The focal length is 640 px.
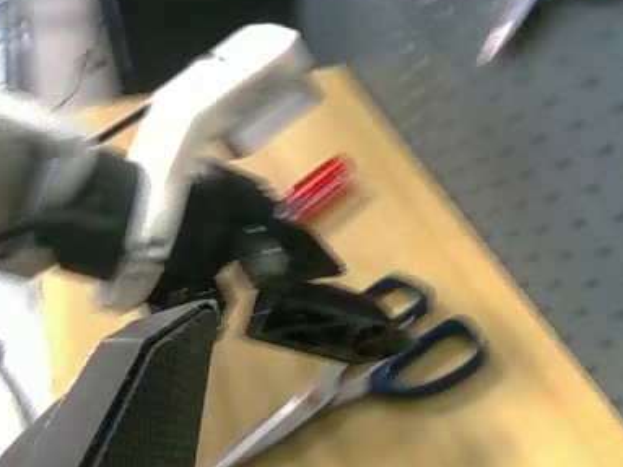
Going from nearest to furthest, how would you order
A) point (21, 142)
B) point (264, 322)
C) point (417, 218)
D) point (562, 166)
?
point (21, 142), point (264, 322), point (562, 166), point (417, 218)

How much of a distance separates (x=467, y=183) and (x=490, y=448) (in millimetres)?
202

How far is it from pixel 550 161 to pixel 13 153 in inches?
10.54

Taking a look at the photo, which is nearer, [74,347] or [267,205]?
[267,205]

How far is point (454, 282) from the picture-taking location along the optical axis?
38.3cm

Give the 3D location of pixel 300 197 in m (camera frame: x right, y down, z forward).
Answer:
(-0.007, -0.025, 0.457)

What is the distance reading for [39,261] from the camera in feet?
0.806

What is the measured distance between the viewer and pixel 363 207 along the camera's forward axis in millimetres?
445

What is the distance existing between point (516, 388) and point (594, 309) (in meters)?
0.068

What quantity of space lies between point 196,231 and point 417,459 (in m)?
0.155

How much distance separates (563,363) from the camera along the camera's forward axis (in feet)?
1.093

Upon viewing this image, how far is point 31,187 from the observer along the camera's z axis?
23.5 centimetres

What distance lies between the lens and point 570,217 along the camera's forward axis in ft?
1.144

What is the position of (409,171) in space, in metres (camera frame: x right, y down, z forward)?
(0.073, -0.045, 0.472)

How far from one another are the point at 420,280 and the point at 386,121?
19.2 centimetres

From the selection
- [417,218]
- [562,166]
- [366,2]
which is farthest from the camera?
[366,2]

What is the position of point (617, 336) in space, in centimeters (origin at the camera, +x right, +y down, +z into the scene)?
(16.9, 5.7, 33.7)

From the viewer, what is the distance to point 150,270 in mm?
249

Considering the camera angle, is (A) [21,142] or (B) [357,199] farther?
(B) [357,199]

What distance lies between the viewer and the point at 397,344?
0.324 metres

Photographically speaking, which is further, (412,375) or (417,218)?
(417,218)

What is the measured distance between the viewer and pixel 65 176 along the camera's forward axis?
0.778 ft

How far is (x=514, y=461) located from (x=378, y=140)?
0.280 m
